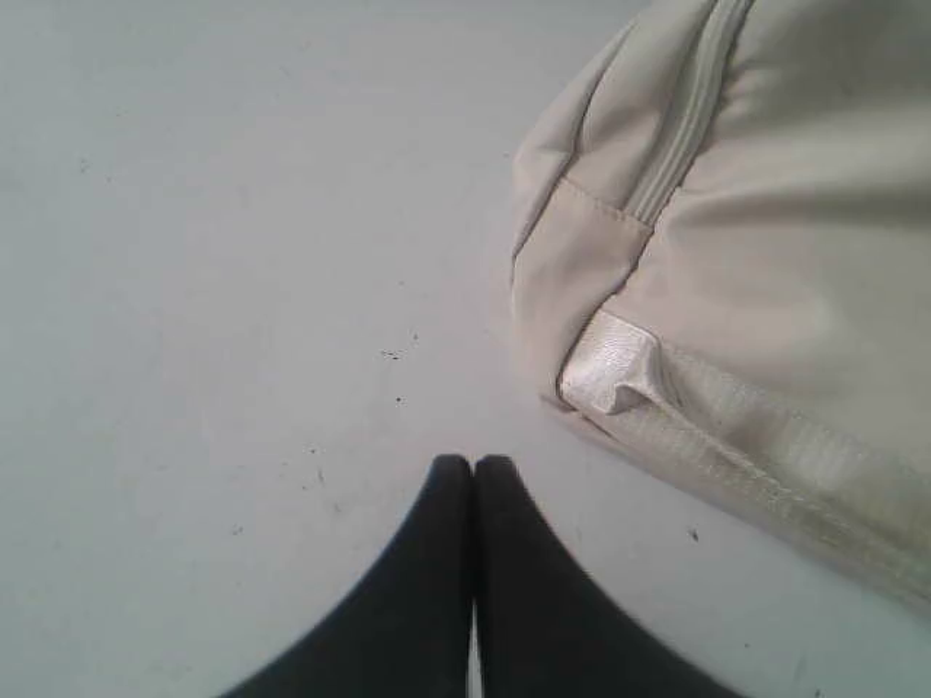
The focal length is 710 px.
In this image, how far are the gripper's fingertips from the duffel bag at pixel 728,247 (cm)? 17.7
